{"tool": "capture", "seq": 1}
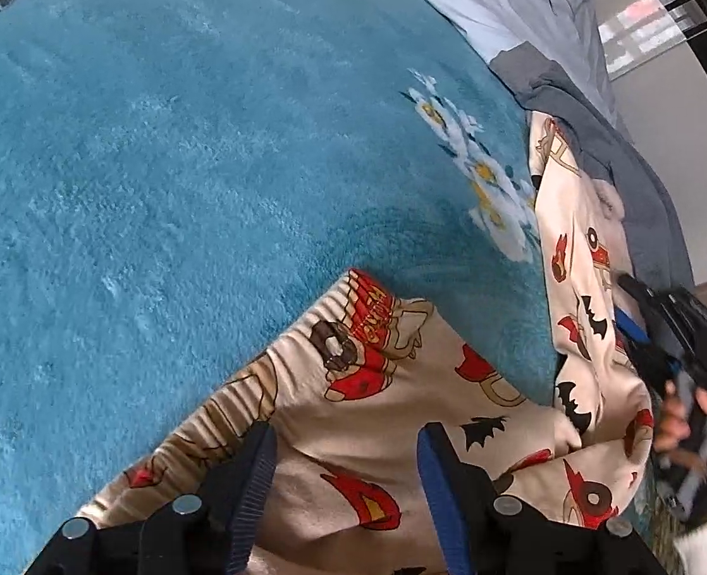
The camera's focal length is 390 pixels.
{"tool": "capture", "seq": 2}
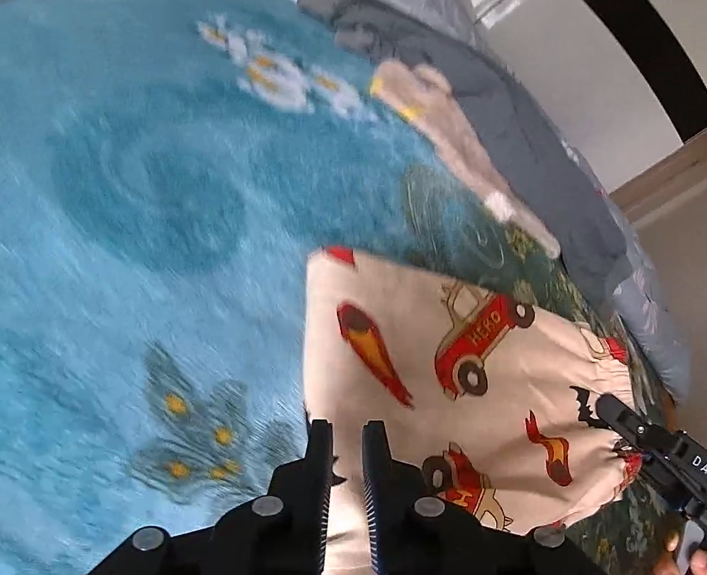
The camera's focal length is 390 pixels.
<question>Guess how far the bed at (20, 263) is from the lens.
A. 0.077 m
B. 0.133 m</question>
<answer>B</answer>
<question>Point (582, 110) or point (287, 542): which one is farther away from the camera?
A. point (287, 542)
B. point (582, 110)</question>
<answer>B</answer>
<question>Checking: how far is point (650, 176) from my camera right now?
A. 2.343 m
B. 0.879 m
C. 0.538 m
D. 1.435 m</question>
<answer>D</answer>
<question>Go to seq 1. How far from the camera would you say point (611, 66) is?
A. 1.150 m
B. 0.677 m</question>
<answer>A</answer>
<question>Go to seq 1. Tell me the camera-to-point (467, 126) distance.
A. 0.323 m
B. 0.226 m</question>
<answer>A</answer>
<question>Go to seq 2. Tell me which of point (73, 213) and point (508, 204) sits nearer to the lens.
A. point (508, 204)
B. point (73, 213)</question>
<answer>B</answer>
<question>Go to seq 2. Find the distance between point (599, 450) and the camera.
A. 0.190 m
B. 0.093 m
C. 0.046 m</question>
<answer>A</answer>
